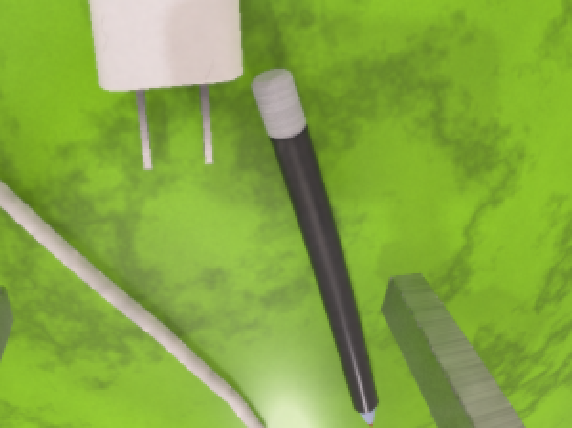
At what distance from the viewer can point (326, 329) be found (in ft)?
0.491

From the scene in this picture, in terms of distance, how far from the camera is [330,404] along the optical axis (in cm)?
17.0

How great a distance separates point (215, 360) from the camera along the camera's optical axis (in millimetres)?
146

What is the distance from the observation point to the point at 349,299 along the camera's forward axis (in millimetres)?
134

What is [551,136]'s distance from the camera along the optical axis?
0.447 feet

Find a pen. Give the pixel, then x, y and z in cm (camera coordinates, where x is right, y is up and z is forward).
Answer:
[316, 230], at (0.7, -0.4, 11.9)

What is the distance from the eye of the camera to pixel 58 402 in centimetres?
14.4

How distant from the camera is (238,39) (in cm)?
8.8

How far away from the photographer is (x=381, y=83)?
0.114 meters
